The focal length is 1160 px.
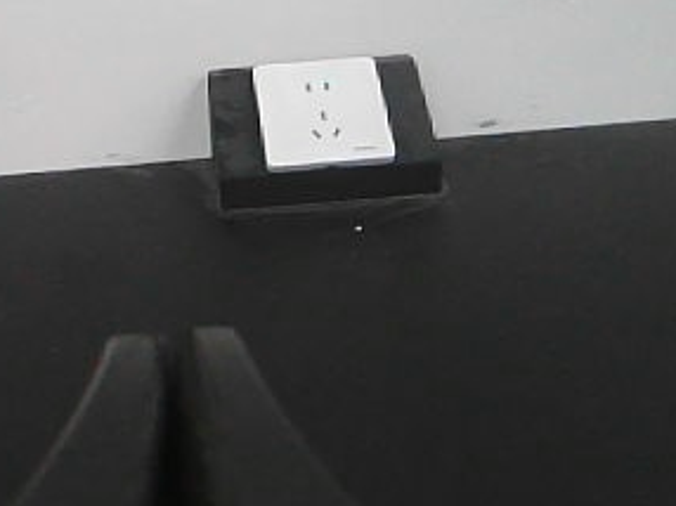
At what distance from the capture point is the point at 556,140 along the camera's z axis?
860mm

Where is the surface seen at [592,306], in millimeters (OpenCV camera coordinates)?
(134, 27, 658)

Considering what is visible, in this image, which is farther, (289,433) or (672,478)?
(672,478)

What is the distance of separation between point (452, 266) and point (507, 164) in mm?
151

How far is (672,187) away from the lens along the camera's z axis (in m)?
0.788

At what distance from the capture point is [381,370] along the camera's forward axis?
60.3 centimetres

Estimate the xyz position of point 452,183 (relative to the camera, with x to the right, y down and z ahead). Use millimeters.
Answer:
(76, -47, 796)

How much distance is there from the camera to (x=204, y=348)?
113mm

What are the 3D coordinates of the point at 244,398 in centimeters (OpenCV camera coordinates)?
(-0.8, 1.2, 10.2)

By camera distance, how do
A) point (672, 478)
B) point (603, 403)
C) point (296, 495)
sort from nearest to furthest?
point (296, 495) < point (672, 478) < point (603, 403)

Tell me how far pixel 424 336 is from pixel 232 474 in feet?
1.785

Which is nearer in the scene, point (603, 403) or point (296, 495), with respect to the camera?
point (296, 495)

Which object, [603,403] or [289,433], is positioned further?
[603,403]

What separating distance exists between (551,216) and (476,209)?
0.045 metres

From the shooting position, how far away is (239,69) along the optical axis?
80.5cm

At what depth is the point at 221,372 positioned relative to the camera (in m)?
0.107

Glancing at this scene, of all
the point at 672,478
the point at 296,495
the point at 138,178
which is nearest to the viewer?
the point at 296,495

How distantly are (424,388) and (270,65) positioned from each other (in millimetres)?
305

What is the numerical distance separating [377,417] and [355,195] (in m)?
0.233

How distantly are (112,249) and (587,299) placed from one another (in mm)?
277

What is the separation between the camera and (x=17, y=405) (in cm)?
57.4

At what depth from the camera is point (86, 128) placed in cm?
81.7

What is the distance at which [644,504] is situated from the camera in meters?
0.519
